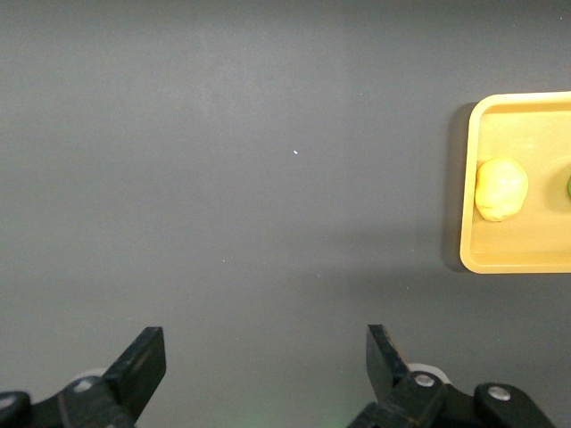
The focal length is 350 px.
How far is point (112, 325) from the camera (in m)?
0.616
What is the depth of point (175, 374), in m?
0.630
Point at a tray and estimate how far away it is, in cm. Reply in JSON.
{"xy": [522, 127], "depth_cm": 50.3}
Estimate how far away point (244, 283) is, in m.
0.584
